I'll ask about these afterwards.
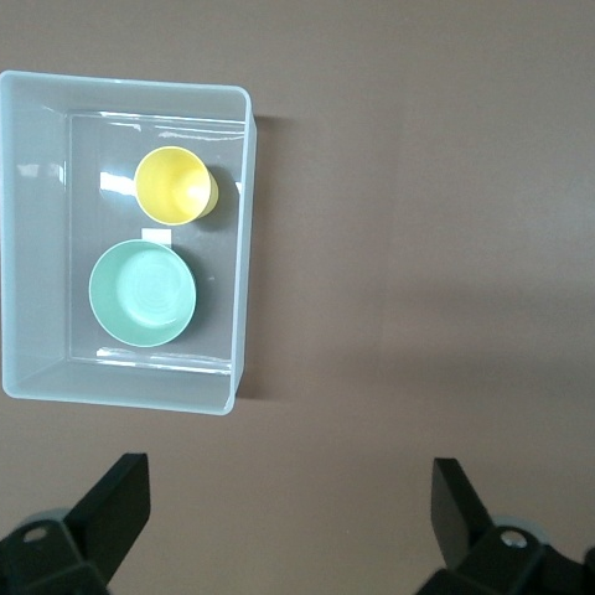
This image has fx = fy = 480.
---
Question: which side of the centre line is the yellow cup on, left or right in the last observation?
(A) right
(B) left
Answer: B

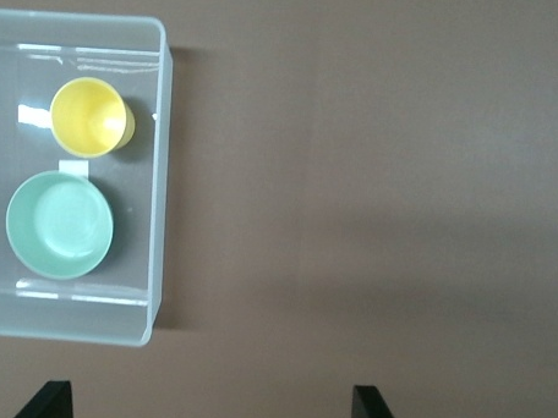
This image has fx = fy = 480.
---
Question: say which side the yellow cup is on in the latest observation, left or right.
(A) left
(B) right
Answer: A

